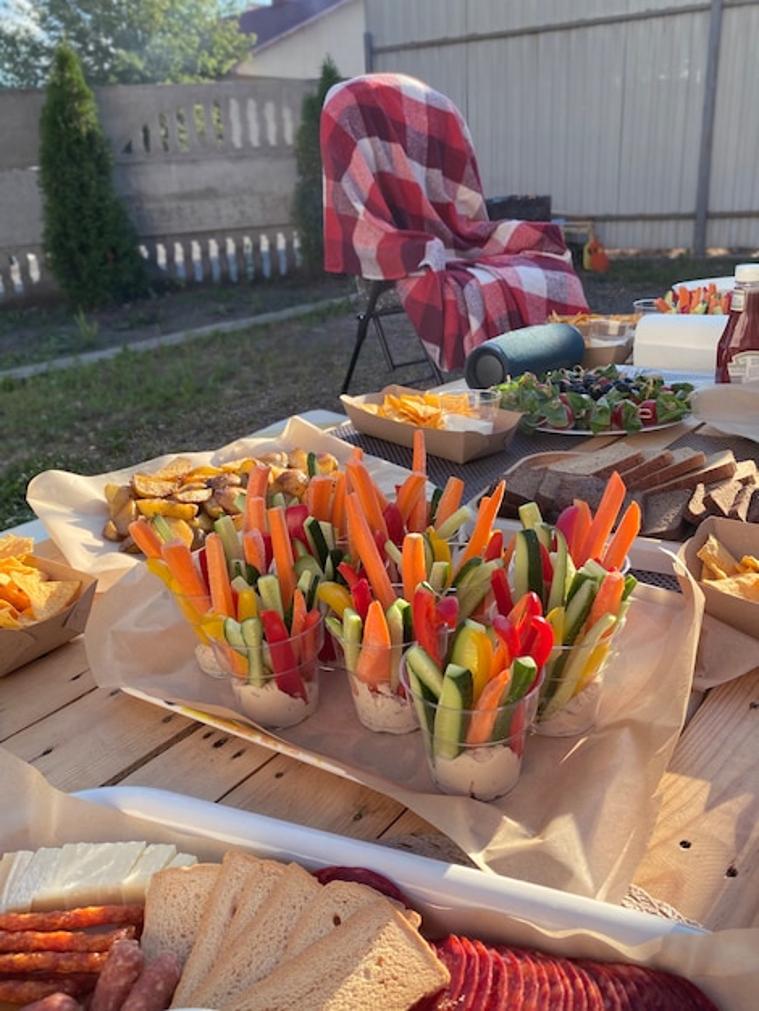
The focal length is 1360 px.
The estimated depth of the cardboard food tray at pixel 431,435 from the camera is 5.3 ft.
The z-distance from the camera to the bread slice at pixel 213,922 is 3.0 ft.
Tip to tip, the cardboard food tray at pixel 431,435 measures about 0.7 ft.
